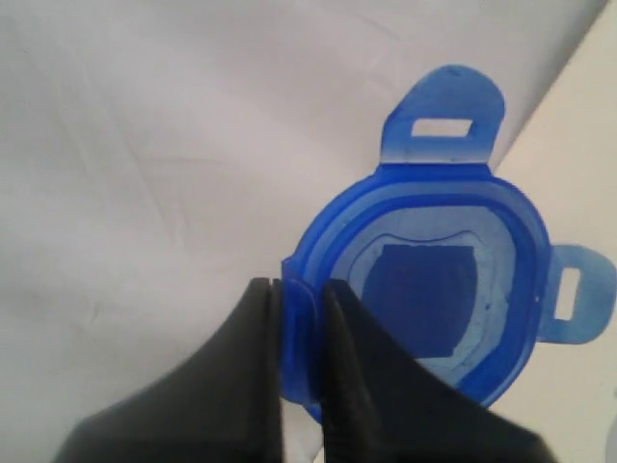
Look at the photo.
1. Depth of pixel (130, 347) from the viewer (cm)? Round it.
Around 41 centimetres.
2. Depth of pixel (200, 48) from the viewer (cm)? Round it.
Around 40 centimetres.
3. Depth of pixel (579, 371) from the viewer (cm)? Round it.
Around 34 centimetres.
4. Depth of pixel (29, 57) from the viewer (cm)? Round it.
Around 35 centimetres.
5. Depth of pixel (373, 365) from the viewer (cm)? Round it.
Around 8 centimetres.
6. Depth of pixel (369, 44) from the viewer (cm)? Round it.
Around 45 centimetres.
